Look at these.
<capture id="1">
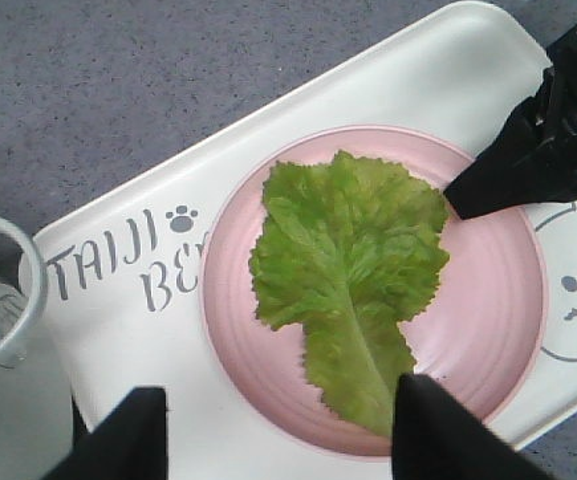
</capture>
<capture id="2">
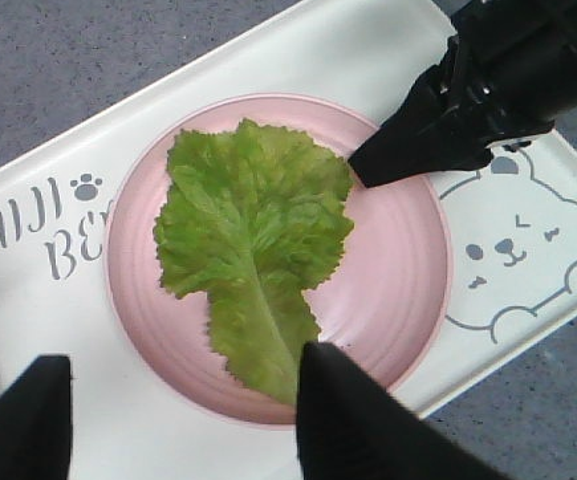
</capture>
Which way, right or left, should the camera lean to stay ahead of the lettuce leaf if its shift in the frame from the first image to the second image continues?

left

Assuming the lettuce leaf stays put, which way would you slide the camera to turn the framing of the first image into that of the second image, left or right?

right

